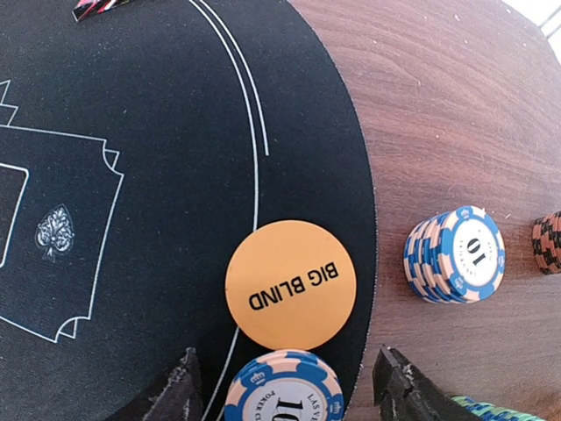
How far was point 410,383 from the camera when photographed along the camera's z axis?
0.066 meters

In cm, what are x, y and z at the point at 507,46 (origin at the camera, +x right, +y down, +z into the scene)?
(22.3, -16.2, 20.9)

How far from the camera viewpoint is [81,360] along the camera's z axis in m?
0.085

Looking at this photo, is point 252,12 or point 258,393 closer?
point 258,393

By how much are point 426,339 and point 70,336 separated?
149mm

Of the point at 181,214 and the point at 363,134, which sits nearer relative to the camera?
the point at 181,214

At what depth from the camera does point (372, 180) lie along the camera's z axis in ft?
0.426

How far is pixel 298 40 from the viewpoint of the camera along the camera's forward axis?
5.65 inches

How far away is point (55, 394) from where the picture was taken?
0.254 feet

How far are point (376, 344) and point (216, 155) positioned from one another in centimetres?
10.1

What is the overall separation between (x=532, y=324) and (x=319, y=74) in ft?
0.634

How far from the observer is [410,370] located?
0.072 meters

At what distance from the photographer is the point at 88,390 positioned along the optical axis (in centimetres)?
8.2

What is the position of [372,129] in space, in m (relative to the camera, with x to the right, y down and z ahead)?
(0.043, -0.039, 0.139)

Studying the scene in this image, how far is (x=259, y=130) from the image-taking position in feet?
0.406

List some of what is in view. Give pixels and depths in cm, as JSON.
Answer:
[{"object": "blue chip", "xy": [282, 396], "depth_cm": 8.3}, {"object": "orange Big Blind button", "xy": [290, 284], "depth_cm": 10.4}]

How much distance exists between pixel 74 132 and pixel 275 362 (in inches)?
4.95
